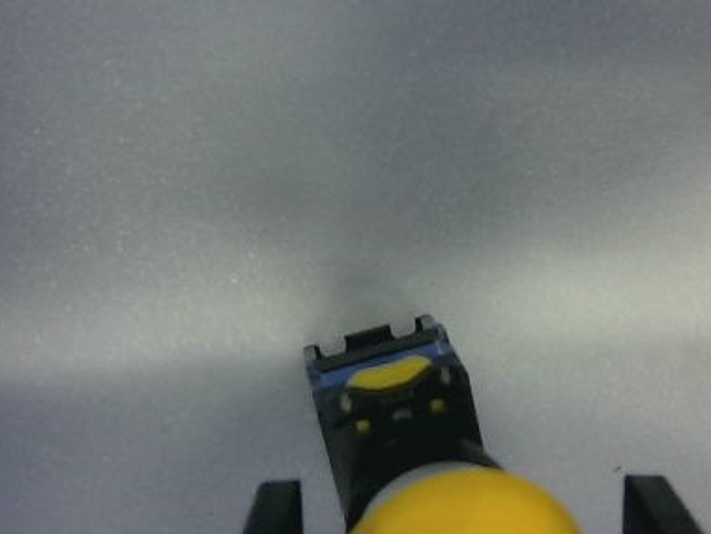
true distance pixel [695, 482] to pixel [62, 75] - 6.8 inches
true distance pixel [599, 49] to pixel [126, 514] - 5.7 inches
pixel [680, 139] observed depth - 7.6 inches
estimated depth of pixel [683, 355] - 8.1 inches
